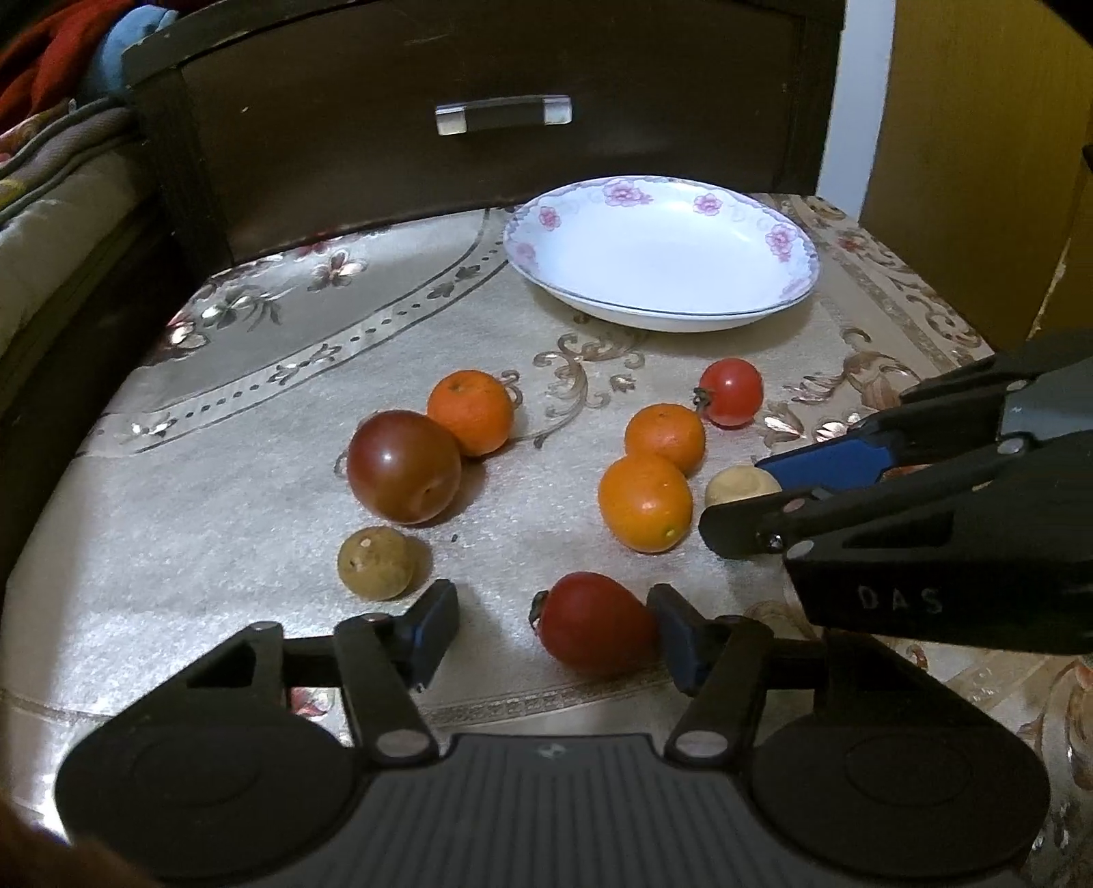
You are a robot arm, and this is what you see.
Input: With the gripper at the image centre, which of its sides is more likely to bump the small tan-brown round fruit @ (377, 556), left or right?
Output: left
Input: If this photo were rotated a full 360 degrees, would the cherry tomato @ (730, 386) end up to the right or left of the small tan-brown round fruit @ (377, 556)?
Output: right
